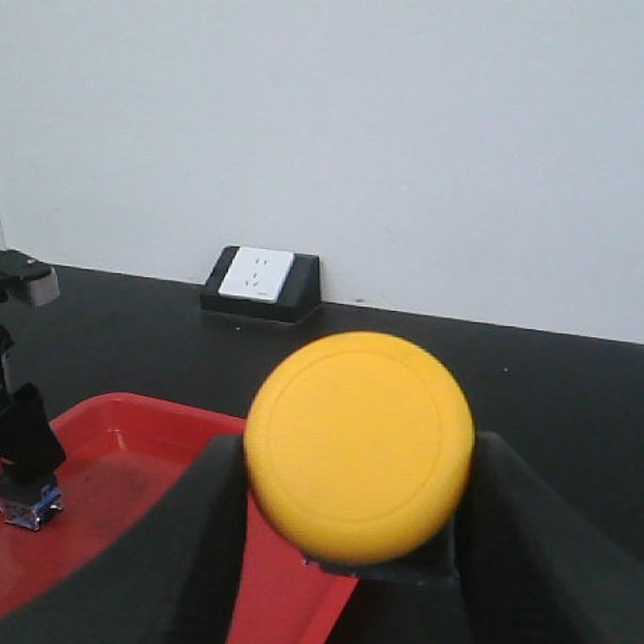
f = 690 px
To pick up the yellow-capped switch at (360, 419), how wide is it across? about 3.7 cm
